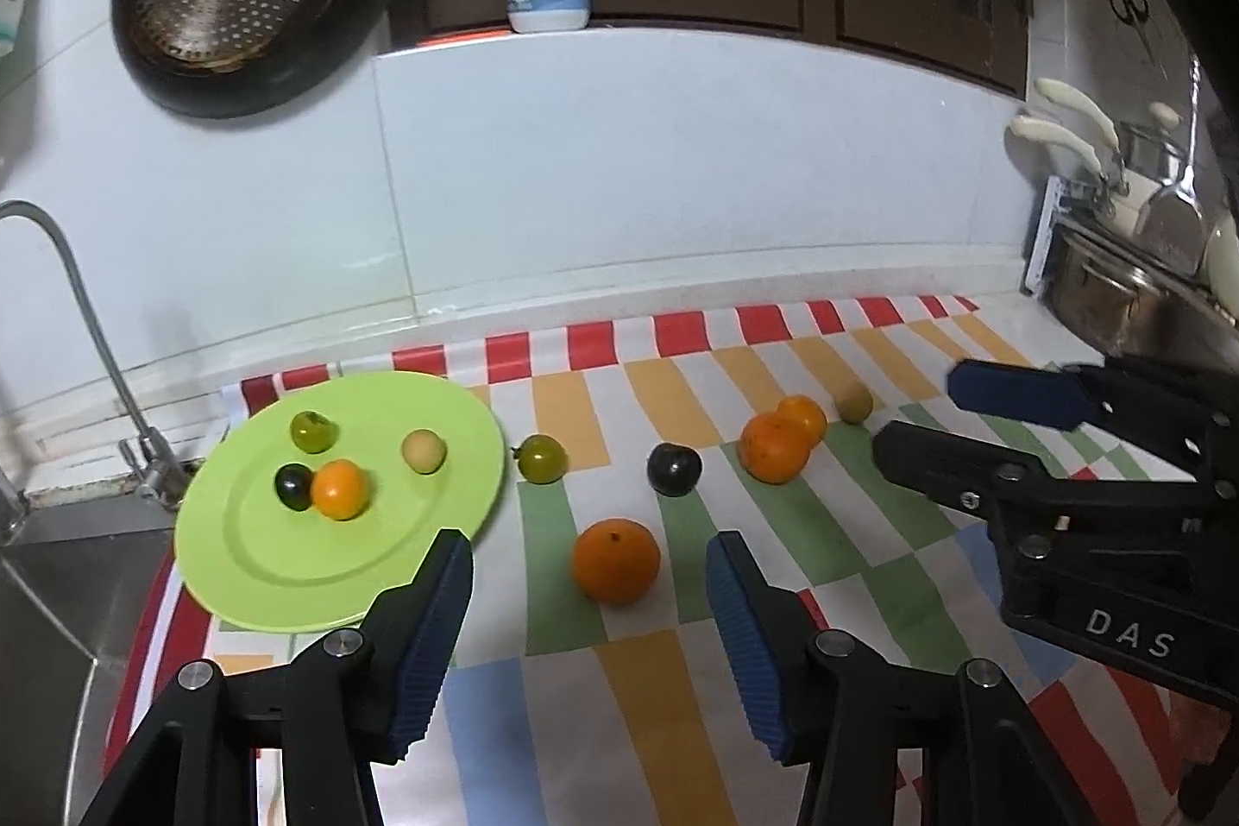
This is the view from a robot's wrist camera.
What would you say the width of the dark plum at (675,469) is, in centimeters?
About 3.1 cm

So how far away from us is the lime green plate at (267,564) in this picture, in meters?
About 0.252 m

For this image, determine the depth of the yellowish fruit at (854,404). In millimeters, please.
About 325 mm

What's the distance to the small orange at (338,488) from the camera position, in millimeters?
About 270 mm

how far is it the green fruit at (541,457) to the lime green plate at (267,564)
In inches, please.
About 6.8 in

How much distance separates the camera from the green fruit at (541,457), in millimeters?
About 297 mm

